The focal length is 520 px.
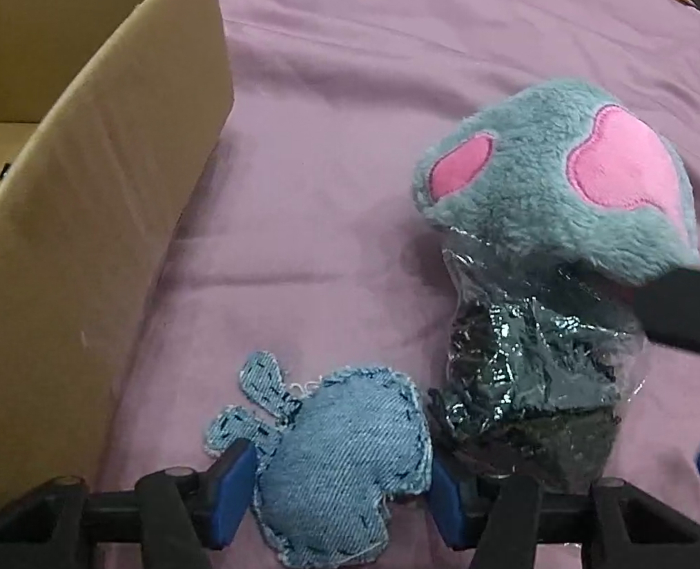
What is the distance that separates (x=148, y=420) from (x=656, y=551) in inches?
5.70

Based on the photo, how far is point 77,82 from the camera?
0.097m

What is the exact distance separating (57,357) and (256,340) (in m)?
0.075

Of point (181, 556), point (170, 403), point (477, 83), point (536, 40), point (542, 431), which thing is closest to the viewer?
point (181, 556)

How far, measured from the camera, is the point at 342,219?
0.651 ft

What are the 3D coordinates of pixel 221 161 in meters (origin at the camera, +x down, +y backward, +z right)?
(-0.053, -0.210, -0.054)

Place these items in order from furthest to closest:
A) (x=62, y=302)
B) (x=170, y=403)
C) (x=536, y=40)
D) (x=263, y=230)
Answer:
(x=536, y=40) → (x=263, y=230) → (x=170, y=403) → (x=62, y=302)

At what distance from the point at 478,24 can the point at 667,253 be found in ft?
0.726

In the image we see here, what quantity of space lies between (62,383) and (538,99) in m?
0.155

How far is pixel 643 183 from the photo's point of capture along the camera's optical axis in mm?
130

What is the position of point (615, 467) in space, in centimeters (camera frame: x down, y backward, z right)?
(6.3, -15.7, 9.5)

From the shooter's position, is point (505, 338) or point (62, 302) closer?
point (62, 302)

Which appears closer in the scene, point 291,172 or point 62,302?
point 62,302

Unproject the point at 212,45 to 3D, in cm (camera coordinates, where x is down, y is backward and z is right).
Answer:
(-8.7, -16.7, -4.9)

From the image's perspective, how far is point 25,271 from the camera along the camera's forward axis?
0.090 metres

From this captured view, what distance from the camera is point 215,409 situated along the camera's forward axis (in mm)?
157

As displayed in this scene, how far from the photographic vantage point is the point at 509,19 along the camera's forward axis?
293 millimetres

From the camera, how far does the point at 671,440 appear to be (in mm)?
164

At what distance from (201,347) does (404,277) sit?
0.076 meters

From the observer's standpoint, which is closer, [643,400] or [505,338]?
[505,338]

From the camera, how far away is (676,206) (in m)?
0.133

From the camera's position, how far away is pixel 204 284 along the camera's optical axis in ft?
0.591
